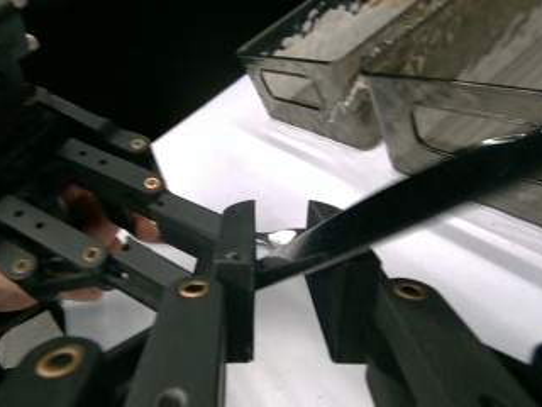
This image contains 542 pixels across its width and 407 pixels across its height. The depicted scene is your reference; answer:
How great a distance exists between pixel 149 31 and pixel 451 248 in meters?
0.79

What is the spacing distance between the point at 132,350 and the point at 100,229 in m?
0.13

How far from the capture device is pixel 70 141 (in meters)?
0.15

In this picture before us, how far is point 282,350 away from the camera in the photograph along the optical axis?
20.0 centimetres

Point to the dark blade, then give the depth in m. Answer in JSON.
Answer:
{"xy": [427, 192], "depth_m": 0.056}

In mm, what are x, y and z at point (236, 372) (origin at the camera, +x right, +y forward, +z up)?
(-19, 201, -93)

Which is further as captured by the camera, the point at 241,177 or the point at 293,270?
the point at 241,177

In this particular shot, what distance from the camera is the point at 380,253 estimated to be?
217 millimetres

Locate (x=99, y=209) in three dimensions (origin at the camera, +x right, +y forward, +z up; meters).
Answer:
(-0.084, 0.174, -0.003)

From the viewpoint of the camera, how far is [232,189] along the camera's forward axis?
336 mm

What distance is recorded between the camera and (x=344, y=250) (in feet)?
0.23

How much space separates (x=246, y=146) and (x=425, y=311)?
1.069 ft

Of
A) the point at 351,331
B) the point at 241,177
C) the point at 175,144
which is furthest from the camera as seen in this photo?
the point at 175,144

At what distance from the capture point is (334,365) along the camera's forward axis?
0.18 metres

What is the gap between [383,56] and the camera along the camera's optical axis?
0.738ft

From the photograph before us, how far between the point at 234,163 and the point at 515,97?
9.93 inches

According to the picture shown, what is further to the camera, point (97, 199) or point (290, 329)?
point (290, 329)

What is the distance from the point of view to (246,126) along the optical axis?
0.41m
